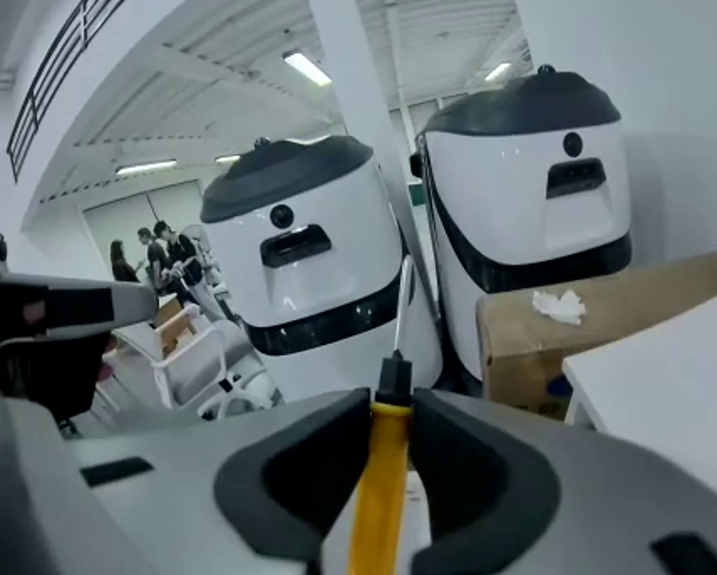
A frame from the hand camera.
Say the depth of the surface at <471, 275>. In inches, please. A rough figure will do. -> 24 inches.
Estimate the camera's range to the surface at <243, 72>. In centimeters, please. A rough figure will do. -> 234 centimeters.
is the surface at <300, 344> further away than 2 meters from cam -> No.
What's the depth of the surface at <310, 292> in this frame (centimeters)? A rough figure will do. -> 63 centimeters.
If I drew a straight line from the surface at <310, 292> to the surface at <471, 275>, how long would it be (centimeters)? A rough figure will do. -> 41 centimeters.
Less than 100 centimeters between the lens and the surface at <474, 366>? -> Yes.
